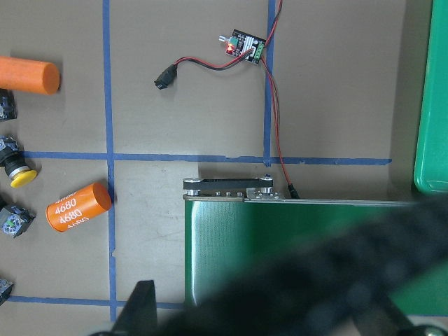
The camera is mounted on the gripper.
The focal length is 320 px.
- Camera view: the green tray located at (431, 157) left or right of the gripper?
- right
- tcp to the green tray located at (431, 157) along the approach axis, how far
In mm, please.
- 324 mm
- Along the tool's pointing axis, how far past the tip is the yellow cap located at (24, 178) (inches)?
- 12.5 in
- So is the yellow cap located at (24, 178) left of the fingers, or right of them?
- left
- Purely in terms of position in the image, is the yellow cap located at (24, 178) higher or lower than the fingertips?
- higher
